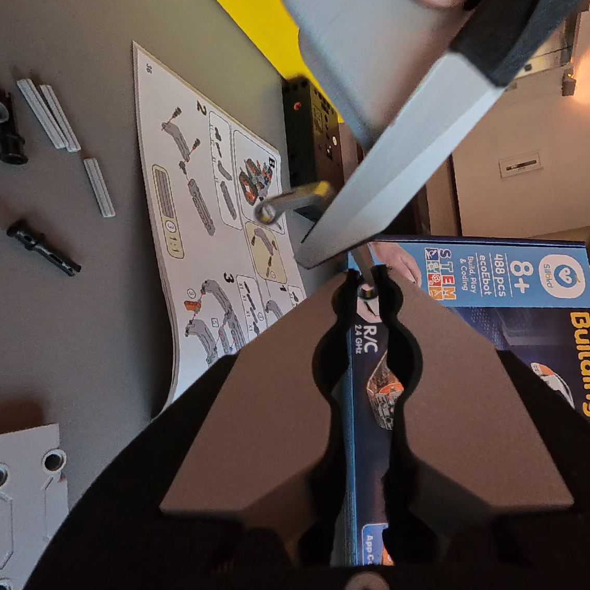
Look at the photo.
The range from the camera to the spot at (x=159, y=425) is 3 in.
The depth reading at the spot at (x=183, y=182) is 9 in.
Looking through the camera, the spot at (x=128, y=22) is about 9 in away.
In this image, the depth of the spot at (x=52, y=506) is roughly 6 in.
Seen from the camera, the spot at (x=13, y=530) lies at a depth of 6 in.
